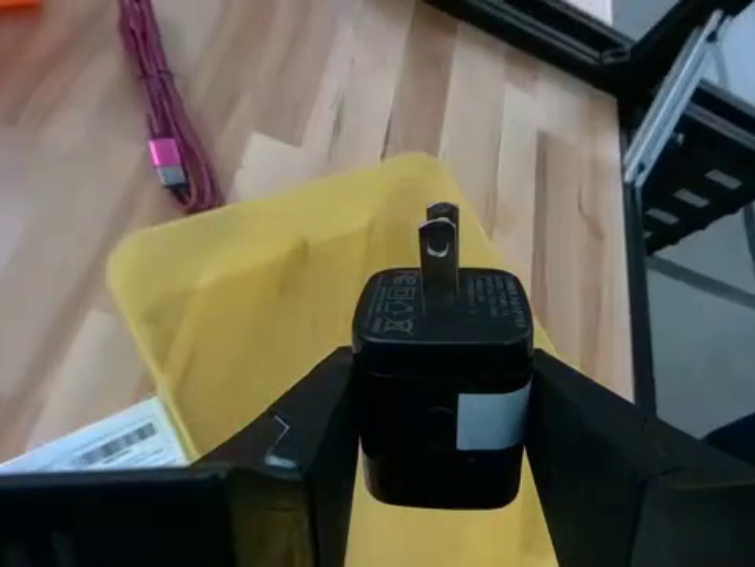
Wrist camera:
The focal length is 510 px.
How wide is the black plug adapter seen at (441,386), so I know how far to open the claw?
3.1 cm or so.
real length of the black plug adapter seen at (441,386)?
I'd put the black plug adapter seen at (441,386) at 5.9 cm.
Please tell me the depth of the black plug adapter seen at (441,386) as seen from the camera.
Its depth is about 8.8 cm.
